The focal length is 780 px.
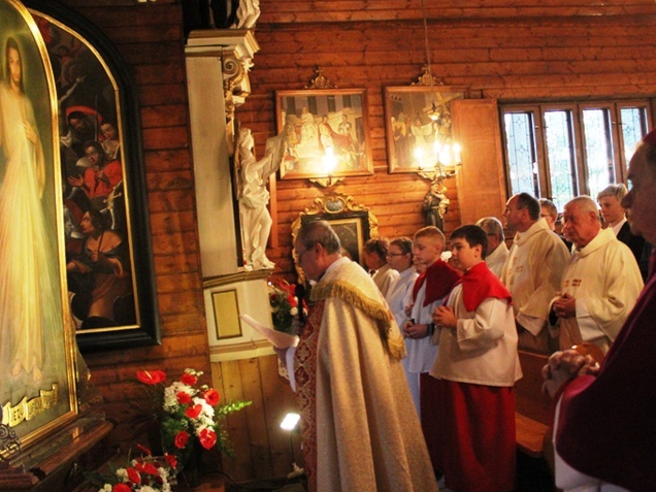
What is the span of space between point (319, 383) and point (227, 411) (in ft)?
5.43

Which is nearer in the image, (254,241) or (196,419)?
(196,419)

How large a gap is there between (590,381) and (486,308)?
3231 mm

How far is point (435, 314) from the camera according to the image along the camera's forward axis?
17.3 ft

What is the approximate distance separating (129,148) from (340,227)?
6.38 m

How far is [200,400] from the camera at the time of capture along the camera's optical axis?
17.2 ft

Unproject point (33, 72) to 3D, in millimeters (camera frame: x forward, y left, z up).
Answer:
(3861, 1459, 859)

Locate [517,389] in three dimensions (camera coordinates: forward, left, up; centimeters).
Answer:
(636, -155, -117)

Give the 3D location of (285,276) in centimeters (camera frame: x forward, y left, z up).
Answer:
(1164, 64, -46)

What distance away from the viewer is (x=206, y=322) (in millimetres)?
6011

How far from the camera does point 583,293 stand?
17.6ft

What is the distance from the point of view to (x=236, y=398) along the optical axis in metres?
6.16

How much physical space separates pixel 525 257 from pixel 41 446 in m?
4.48

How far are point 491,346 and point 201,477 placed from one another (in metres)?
2.21

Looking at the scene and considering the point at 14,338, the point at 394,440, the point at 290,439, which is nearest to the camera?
the point at 14,338

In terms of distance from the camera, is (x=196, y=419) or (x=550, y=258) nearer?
(x=196, y=419)

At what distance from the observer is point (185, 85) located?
576 cm

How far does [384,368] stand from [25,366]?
70.4 inches

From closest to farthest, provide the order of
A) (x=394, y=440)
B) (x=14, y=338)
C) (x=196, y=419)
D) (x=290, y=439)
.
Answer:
(x=14, y=338)
(x=394, y=440)
(x=196, y=419)
(x=290, y=439)

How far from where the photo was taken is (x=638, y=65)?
13.1m

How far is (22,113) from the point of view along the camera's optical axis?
362cm

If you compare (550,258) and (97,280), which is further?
(550,258)

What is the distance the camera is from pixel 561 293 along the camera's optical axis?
18.4ft
